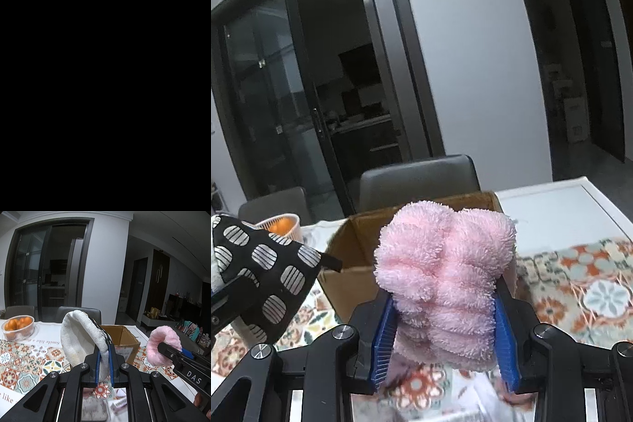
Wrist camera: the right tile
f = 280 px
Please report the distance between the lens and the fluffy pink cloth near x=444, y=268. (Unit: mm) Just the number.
101

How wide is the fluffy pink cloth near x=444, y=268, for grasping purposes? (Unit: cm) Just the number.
4.6

